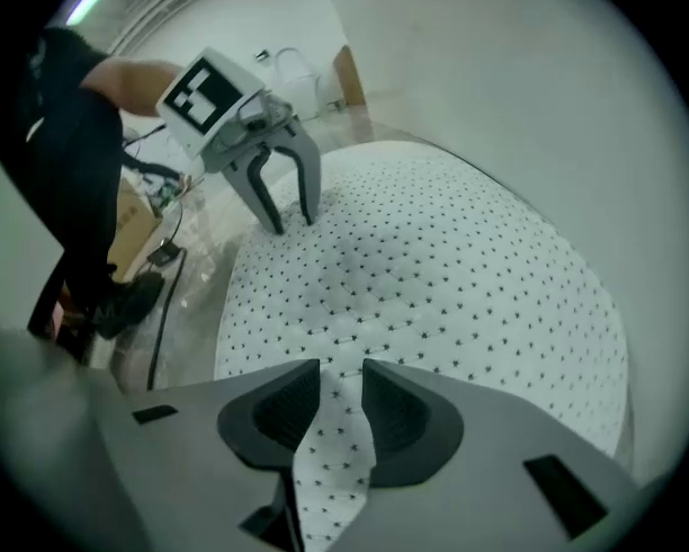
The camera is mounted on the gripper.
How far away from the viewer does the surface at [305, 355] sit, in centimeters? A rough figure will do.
13 cm
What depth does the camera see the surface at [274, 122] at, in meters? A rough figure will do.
0.12 m
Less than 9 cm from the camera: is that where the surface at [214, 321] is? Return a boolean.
false
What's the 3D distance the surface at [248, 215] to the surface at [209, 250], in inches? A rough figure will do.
4 in
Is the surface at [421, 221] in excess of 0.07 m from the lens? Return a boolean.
true
